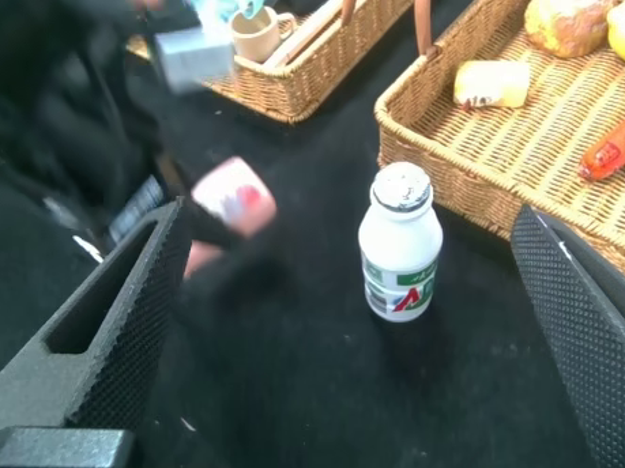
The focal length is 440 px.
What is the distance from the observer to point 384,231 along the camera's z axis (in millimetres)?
253

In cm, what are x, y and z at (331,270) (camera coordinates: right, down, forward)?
(1.6, 3.0, 37.5)

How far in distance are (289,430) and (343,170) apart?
0.769ft

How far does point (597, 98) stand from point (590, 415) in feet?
1.385

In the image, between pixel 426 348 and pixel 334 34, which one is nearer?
pixel 426 348

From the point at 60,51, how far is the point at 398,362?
0.927 feet

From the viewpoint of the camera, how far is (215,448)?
1.050 ft

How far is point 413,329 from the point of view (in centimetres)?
33.7

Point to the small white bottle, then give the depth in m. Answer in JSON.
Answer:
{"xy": [402, 261], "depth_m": 0.261}

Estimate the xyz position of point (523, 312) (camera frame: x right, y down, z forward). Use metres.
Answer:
(0.159, 0.059, 0.329)

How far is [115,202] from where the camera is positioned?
0.253 meters

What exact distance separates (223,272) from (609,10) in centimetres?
43.0

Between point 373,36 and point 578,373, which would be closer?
point 578,373

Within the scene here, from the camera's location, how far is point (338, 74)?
0.477 meters

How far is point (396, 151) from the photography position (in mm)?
379

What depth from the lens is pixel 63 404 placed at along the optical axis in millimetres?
71

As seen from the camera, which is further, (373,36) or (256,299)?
(373,36)

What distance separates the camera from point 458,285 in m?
0.349
